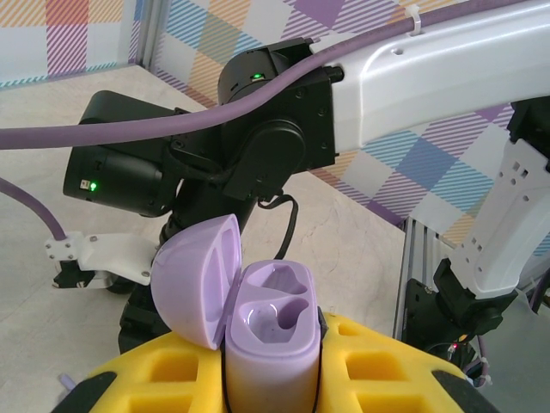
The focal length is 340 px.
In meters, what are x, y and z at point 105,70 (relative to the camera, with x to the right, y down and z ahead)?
(-0.354, -0.295, 0.719)

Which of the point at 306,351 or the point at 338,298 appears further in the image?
the point at 338,298

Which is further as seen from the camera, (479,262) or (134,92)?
(134,92)

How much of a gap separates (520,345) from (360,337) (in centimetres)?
69.6

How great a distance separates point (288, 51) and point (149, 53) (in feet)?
2.367

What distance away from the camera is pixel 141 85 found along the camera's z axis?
28.00 inches

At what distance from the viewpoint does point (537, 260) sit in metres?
0.686

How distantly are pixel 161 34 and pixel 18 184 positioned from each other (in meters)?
0.539

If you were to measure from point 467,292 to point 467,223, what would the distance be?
0.375 metres

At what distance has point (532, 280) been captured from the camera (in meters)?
0.701

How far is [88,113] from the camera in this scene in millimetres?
185

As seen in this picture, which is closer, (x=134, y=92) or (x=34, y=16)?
(x=34, y=16)

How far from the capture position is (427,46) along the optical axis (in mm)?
184

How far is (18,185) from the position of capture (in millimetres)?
416

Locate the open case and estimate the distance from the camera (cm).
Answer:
(271,345), 6.5 cm

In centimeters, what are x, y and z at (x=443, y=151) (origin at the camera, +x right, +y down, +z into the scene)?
(35.2, -11.3, 68.0)

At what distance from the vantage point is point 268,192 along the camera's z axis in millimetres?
206

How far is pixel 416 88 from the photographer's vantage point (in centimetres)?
19.3
